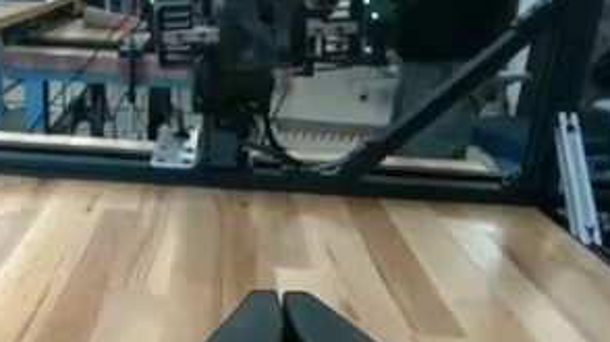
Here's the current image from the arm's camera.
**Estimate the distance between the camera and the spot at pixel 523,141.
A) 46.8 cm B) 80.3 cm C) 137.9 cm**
B) 80.3 cm

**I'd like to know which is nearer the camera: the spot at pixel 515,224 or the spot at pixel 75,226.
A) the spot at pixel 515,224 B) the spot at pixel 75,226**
B) the spot at pixel 75,226

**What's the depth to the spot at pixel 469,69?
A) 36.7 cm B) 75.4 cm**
B) 75.4 cm

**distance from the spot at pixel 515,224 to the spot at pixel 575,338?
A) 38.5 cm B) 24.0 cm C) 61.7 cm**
B) 24.0 cm

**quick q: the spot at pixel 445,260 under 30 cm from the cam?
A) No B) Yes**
A) No

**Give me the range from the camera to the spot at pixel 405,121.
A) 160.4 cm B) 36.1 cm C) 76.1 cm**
C) 76.1 cm

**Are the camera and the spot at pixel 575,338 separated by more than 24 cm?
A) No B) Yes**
B) Yes

